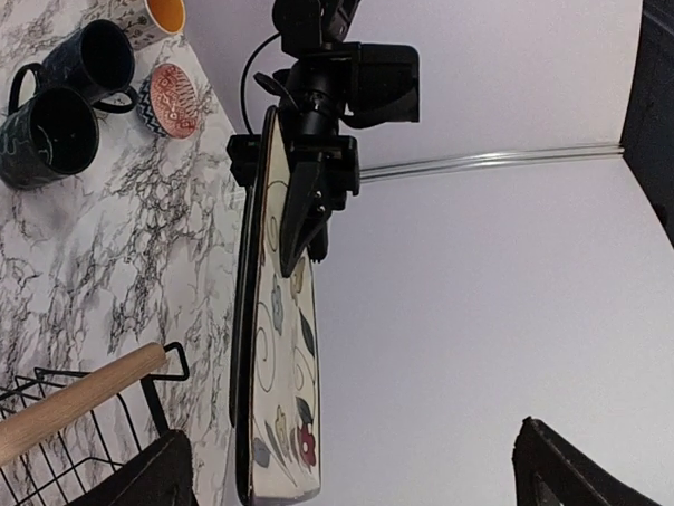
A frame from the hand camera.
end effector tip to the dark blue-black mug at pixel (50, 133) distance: 0.415 m.
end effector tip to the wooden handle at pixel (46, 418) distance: 0.157 m.
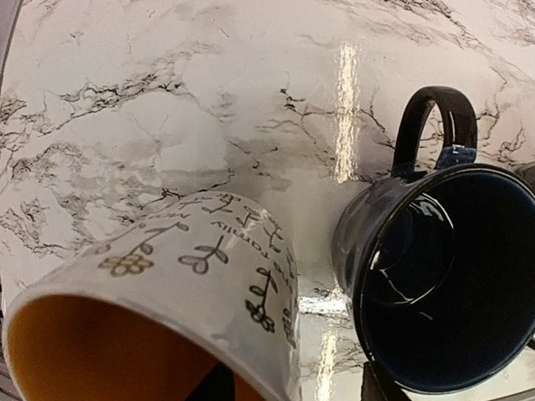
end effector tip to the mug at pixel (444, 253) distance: 0.126 m.
